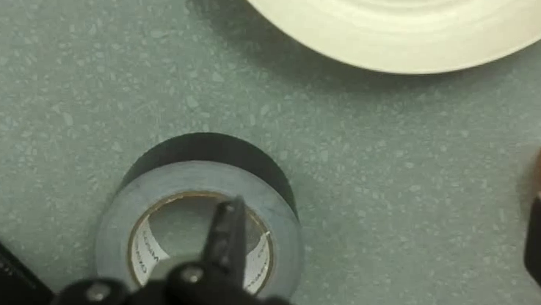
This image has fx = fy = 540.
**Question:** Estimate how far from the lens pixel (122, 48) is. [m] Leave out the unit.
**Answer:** 0.315

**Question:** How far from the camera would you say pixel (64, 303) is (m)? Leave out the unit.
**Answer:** 0.106

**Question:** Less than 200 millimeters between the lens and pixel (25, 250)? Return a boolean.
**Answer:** False

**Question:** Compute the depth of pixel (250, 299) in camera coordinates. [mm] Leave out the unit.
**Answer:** 101

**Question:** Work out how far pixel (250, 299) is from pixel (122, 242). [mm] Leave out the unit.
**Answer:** 216

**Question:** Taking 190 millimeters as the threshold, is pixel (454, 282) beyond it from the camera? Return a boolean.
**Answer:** True

